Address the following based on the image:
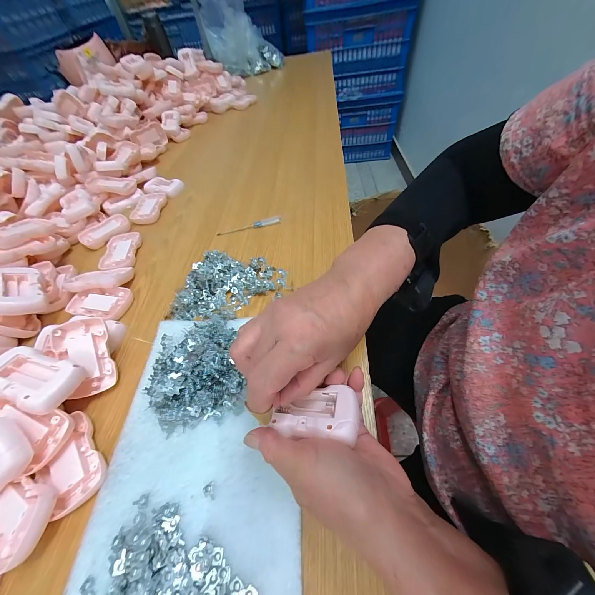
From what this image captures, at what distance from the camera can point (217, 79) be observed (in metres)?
0.887

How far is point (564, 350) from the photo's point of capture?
0.607 ft

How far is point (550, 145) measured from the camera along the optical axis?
8.01 inches

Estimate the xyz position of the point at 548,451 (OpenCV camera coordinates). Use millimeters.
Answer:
(185, 114, 186)

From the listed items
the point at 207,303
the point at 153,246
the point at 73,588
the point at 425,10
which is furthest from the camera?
the point at 425,10

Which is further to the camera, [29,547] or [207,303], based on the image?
[207,303]

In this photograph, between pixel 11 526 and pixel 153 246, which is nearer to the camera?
pixel 11 526

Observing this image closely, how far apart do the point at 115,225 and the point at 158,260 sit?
0.536 ft

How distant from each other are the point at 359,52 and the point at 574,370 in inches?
72.61

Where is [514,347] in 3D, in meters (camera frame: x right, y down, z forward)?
(0.193, 0.045, 0.225)

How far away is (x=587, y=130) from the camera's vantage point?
18.4 centimetres

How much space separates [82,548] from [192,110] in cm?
102.2

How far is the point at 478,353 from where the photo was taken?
0.248 meters

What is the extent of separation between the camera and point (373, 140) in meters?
1.900

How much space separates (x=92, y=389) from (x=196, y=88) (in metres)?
1.012

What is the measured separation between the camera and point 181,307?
359 mm

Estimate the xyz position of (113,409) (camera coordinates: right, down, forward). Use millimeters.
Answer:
(-210, 128, 289)

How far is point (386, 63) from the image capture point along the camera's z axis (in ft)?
4.795

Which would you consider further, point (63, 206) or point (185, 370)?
point (63, 206)

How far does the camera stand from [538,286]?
209 mm

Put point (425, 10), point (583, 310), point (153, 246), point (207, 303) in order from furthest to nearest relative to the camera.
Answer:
1. point (425, 10)
2. point (153, 246)
3. point (207, 303)
4. point (583, 310)

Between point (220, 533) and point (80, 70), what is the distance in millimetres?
1163

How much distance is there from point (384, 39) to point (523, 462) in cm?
190.9
